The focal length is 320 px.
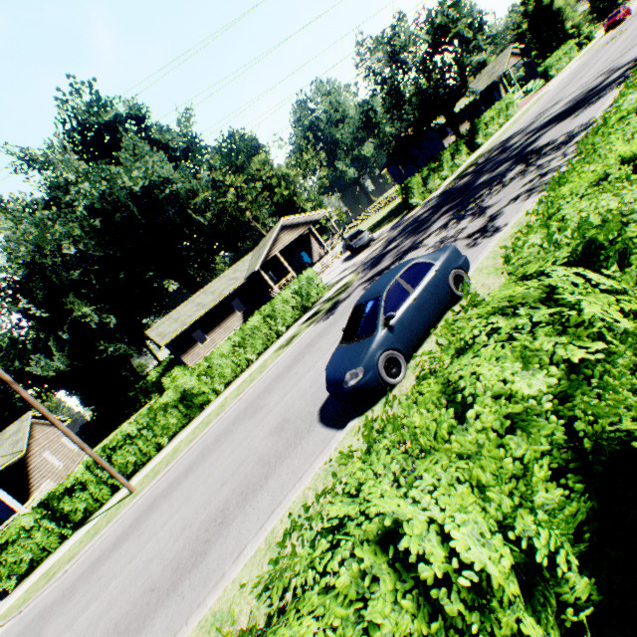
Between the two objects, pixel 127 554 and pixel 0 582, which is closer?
pixel 127 554

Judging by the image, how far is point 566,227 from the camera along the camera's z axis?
3152 mm

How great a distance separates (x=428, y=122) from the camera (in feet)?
104

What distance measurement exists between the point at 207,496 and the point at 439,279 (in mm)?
8285

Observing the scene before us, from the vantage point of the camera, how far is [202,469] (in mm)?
10422

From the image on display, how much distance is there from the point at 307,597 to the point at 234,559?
16.1 ft

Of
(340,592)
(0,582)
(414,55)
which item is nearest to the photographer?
(340,592)

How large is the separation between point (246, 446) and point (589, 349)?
30.1 feet

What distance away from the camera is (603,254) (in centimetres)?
303

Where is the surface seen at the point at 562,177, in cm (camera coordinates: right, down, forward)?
(379, -219, 495)

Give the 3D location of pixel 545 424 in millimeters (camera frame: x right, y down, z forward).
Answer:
(1424, 664, 1994)

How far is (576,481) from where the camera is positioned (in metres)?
2.28

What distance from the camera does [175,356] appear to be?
37875 mm

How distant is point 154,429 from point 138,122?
50.7 m

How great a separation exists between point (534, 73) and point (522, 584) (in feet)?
216

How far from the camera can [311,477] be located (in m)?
6.10

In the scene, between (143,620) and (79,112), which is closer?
(143,620)

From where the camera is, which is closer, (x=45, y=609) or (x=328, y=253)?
(x=45, y=609)

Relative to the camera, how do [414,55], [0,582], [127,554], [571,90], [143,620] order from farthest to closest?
[414,55] → [571,90] → [0,582] → [127,554] → [143,620]

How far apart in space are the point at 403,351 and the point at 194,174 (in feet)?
182

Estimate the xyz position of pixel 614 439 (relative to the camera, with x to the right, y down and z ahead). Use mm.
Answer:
(2135, 872, 2297)

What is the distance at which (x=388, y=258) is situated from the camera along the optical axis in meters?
17.8

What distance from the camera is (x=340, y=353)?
7.52 metres
